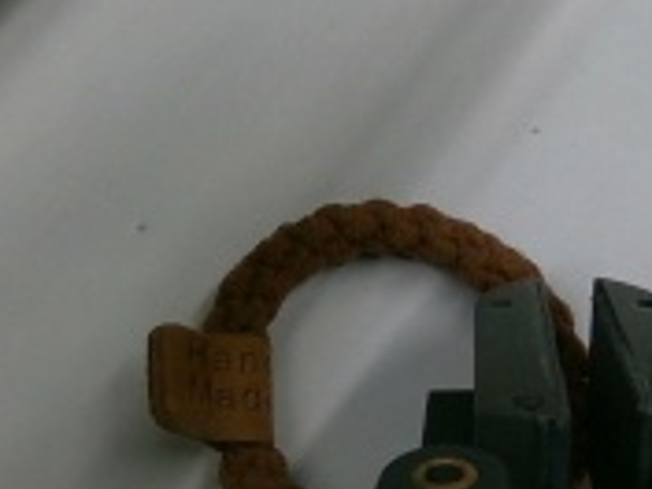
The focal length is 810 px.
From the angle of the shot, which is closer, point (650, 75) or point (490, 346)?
point (490, 346)

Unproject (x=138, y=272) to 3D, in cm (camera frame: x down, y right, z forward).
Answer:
(0.4, -2.6, 12.6)

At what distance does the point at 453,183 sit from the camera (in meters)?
0.125

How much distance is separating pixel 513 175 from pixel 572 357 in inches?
1.53

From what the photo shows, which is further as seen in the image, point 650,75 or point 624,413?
point 650,75

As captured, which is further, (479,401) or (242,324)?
(242,324)

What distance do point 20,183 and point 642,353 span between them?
0.315 ft

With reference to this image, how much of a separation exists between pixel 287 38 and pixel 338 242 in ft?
0.122

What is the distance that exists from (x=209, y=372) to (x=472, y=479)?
5.1cm

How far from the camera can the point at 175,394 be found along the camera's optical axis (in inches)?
4.28

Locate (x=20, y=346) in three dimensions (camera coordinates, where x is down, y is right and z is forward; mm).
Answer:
(15, -42, 124)

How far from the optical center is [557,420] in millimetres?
72

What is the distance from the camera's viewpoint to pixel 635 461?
0.234ft

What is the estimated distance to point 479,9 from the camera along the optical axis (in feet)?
0.443

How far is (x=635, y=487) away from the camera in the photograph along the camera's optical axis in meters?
0.071

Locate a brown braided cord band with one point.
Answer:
(350,231)

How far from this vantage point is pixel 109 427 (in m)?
0.119

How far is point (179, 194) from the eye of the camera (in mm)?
129
